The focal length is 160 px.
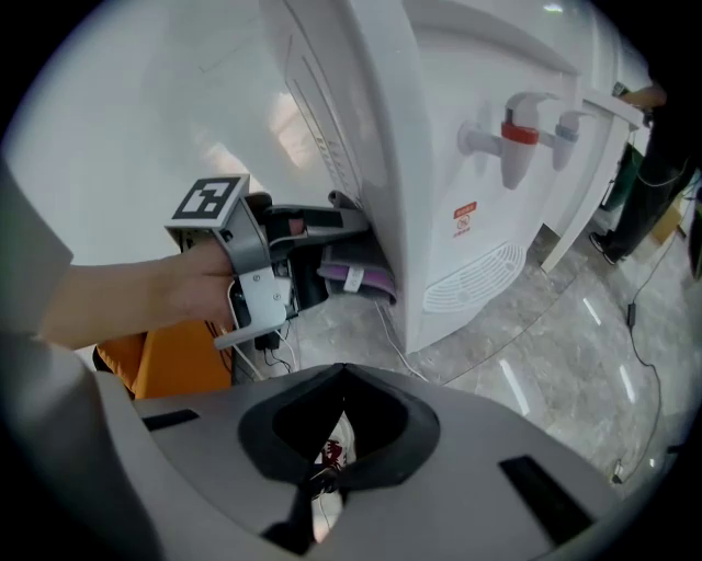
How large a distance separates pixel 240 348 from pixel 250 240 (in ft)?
3.273

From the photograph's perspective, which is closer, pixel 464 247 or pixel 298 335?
pixel 464 247

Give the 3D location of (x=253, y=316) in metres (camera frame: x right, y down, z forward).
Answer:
(-0.070, 0.027, 0.109)

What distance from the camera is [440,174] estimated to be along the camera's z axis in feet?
0.361

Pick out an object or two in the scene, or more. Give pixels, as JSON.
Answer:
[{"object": "white water dispenser", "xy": [461, 164]}]

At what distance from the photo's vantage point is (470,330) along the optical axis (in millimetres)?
517

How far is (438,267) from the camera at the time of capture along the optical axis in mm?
212

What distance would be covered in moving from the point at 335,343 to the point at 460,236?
2.158 feet

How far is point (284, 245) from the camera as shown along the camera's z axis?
0.444 ft

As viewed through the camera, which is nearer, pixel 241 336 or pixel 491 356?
pixel 241 336

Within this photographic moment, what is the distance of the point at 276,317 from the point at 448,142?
18.1cm

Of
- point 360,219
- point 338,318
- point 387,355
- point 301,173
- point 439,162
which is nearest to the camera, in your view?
point 439,162

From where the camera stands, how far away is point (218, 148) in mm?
298

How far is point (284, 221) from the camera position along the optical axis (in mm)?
135

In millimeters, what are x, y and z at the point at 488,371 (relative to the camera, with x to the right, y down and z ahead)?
(481, 323, 432)

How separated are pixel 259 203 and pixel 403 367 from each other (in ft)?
2.158

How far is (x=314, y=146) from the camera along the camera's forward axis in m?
0.372

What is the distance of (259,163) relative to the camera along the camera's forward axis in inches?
14.52
